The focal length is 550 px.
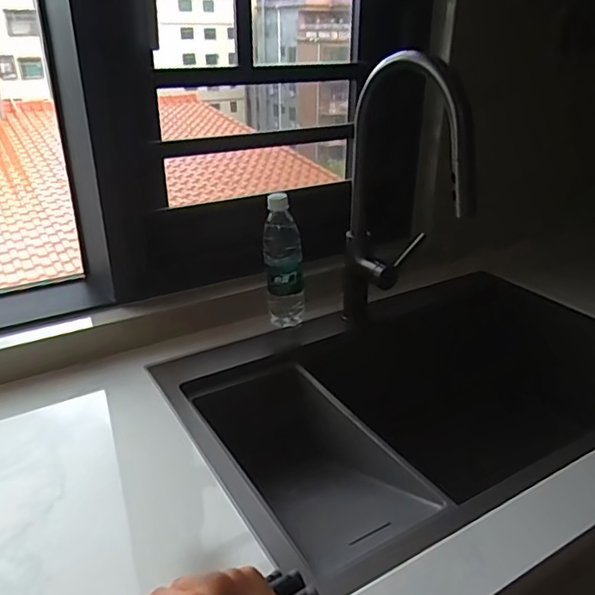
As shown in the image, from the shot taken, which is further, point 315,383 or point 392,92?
point 392,92

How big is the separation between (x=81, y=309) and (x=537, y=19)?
89.1 centimetres

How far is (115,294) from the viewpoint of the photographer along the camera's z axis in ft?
2.828

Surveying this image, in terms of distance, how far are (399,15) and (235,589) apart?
86.6 cm

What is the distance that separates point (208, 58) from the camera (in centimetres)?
119.3

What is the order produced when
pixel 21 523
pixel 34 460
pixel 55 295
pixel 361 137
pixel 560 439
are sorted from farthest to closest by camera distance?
pixel 560 439, pixel 55 295, pixel 361 137, pixel 34 460, pixel 21 523

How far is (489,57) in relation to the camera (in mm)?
1020

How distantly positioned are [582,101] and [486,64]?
0.241m

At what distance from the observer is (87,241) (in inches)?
34.03

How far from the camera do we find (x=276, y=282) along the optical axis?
892mm

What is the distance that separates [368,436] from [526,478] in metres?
0.307

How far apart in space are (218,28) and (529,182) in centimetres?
73.2

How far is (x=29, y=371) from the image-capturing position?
806 millimetres

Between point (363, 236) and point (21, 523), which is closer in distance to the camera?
point (21, 523)

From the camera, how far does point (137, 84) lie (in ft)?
2.636

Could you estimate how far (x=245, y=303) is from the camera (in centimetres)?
92.2

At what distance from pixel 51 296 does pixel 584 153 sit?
3.106ft

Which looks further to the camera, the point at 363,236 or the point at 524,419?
the point at 524,419

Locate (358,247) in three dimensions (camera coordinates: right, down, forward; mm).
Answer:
(97, -79, 886)

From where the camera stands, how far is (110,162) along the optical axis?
789 millimetres

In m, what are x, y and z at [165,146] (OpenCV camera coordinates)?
(-0.206, -0.236, 0.864)

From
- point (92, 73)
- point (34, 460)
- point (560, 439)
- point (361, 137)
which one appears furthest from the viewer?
point (560, 439)

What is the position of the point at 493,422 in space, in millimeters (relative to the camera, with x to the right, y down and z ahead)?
(385, 246, 1089)
